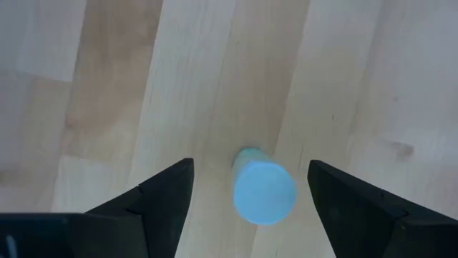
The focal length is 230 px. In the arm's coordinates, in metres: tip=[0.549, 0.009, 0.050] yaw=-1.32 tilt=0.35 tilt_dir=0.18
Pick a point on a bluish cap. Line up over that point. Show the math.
Bluish cap: pixel (264, 193)
Going straight down, the gripper lands at: (252, 171)
Gap right in the image ≈ 0.003 m
Gap up in the image ≈ -0.006 m
Image right, in the arm's axes = (cos(yaw), sin(yaw)) = (cos(-1.32), sin(-1.32)) = (0.248, -0.969)
Image up, in the arm's axes = (-sin(yaw), cos(yaw)) = (0.969, 0.248)
Move = gap right · image right + gap up · image up = 0.003 · (0.248, -0.969) + (-0.006) · (0.969, 0.248) = (-0.005, -0.004) m
New position = tip + move = (0.549, 0.009) + (-0.005, -0.004) = (0.544, 0.005) m
Length of the move = √((-0.005)² + (-0.004)²) = 0.006 m
Already lined up (within 0.02 m)? 0.006 < 0.02, so yes
